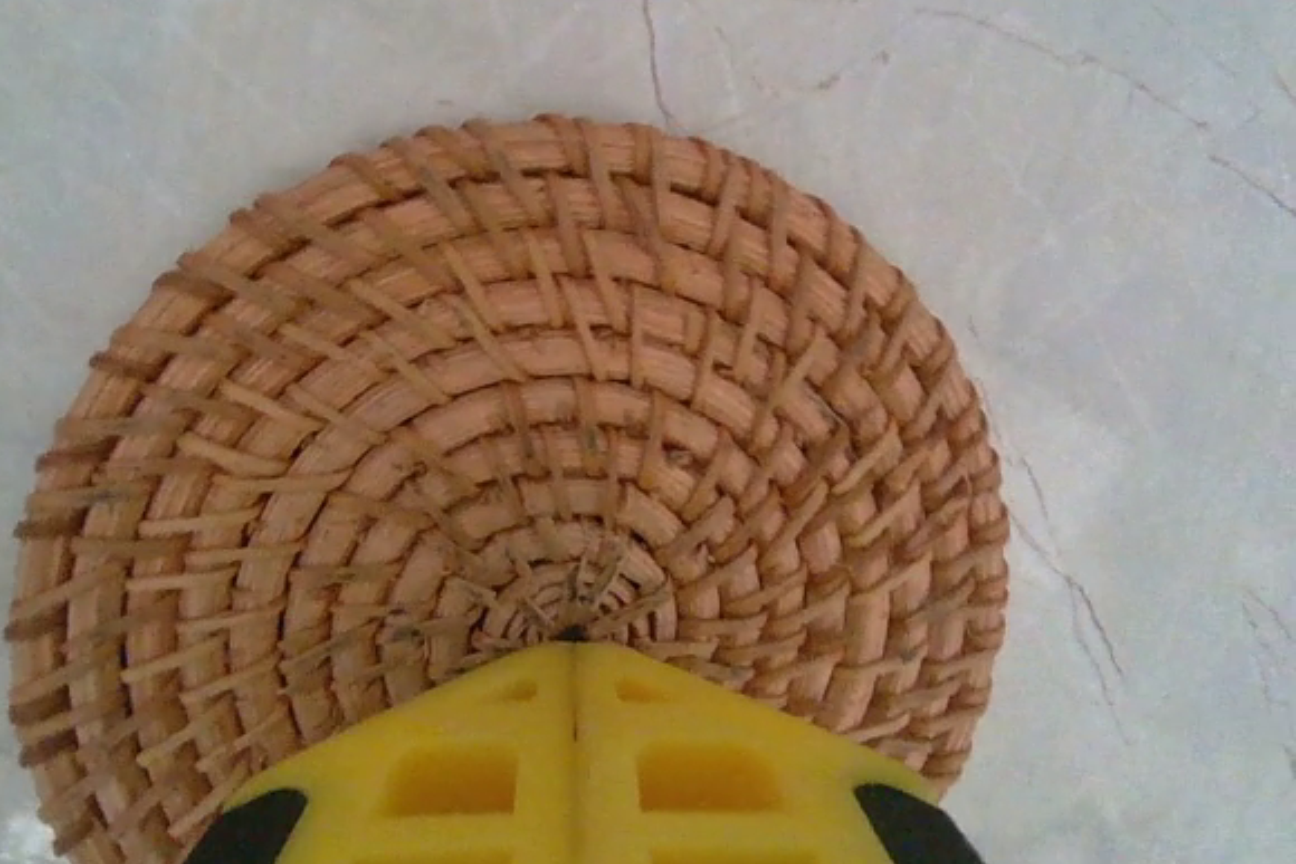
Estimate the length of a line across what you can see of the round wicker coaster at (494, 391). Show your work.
Real span ≈ 9.9 cm
Edges: (23, 543), (984, 418)
Apparent span = √((984 - 23)² + (543 - 418)²) = 969 px
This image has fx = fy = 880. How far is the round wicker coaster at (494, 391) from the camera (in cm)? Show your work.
Distance from the camera = focal length × real span / apparent span = 880 × 9.9 / 969 = 9.0 cm
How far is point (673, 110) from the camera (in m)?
0.09
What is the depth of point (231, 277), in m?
0.08
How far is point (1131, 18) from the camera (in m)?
0.10
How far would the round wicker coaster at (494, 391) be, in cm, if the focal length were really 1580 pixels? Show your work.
Distance from the camera = focal length × real span / apparent span = 1580 × 9.9 / 969 = 16.1 cm
